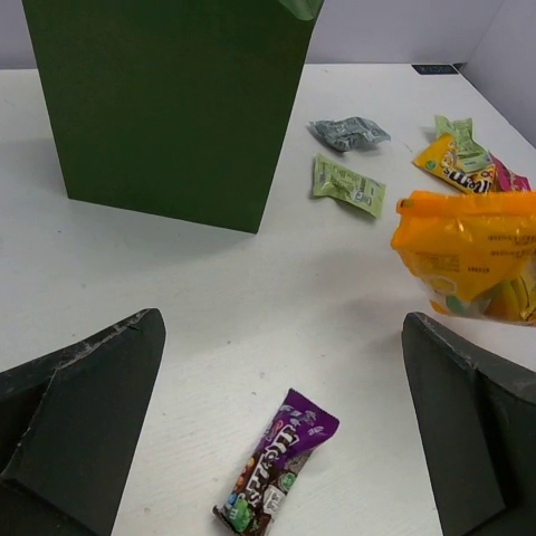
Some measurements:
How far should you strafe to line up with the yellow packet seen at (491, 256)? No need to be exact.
right 156 millimetres

